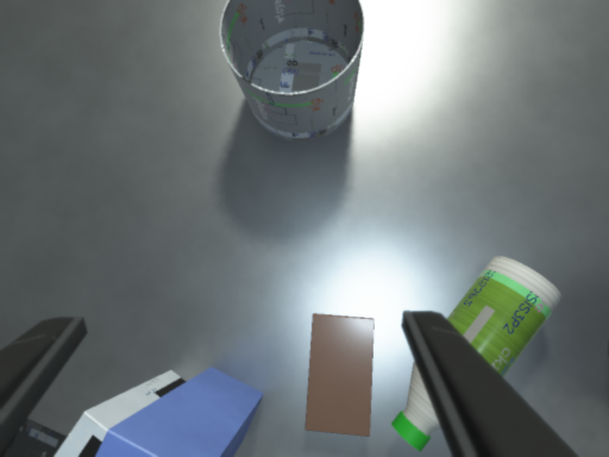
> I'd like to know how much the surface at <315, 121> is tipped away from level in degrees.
89 deg
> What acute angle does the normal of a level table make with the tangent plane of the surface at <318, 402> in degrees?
90 deg
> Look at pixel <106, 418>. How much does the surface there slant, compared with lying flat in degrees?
90 deg
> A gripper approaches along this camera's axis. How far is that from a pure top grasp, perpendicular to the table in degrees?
10 deg
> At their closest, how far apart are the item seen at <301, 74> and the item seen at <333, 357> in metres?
0.170 m
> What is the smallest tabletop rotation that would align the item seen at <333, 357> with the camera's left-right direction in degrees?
86 deg
